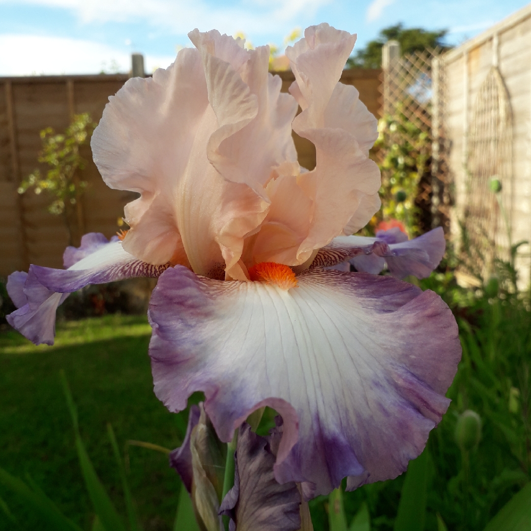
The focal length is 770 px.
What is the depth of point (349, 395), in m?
0.233
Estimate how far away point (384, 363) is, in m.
0.240
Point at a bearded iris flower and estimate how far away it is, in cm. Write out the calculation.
Location: (265, 259)
Edges: (157, 72), (393, 476)
Size in the image = √((393 − 157)² + (476 − 72)²) = 468 px
Real size ≈ 16.2 cm
Distance = focal length × real size ÷ size in the image = 770 × 16.2 ÷ 468 = 26.7 cm
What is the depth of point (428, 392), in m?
0.241
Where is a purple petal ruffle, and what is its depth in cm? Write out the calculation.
Location: (309, 366)
Edges: (154, 330), (447, 399)
Size in the image = √((447 − 154)² + (399 − 330)²) = 301 px
Real size ≈ 9.3 cm
Distance = focal length × real size ÷ size in the image = 770 × 9.3 ÷ 301 = 23.8 cm
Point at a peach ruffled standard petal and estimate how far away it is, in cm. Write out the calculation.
Location: (198, 153)
Edges: (170, 259), (225, 37)
Size in the image = √((225 − 170)² + (259 − 37)²) = 229 px
Real size ≈ 8.1 cm
Distance = focal length × real size ÷ size in the image = 770 × 8.1 ÷ 229 = 27.2 cm
